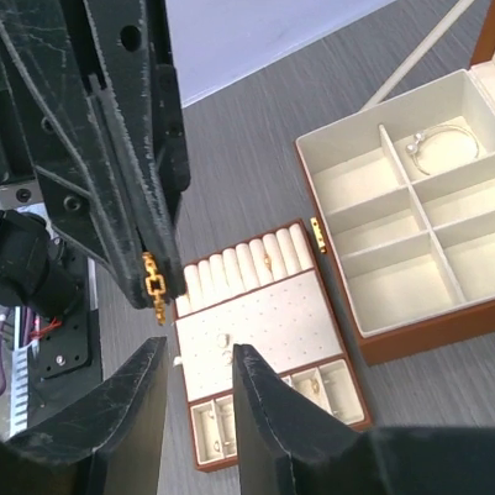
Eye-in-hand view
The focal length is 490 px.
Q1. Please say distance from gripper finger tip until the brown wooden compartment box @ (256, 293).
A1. ~32.7 centimetres

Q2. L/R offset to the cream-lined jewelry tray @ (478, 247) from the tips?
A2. right 23.9 centimetres

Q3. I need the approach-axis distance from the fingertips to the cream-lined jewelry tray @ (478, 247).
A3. ~21.9 centimetres

